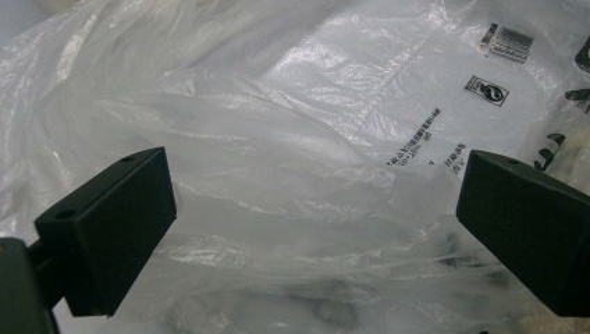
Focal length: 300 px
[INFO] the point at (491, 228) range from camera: 7.6 cm
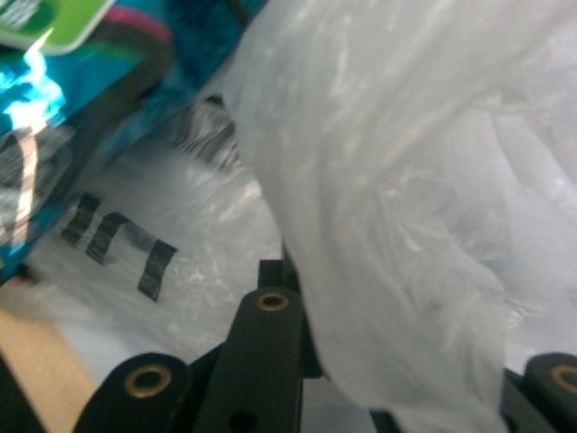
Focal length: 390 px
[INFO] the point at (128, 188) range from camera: 15.5 cm
